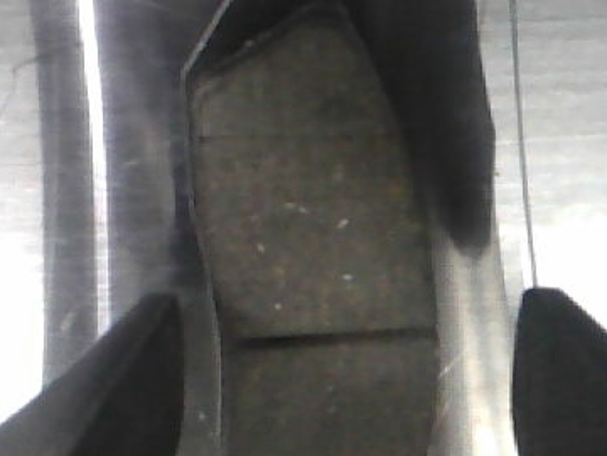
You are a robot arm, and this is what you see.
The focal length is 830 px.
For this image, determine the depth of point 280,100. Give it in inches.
4.8
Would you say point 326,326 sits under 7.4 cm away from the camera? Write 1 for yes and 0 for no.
0
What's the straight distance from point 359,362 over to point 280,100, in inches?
1.8
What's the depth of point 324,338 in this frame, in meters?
0.135
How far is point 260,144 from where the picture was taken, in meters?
0.124
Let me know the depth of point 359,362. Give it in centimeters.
13.6
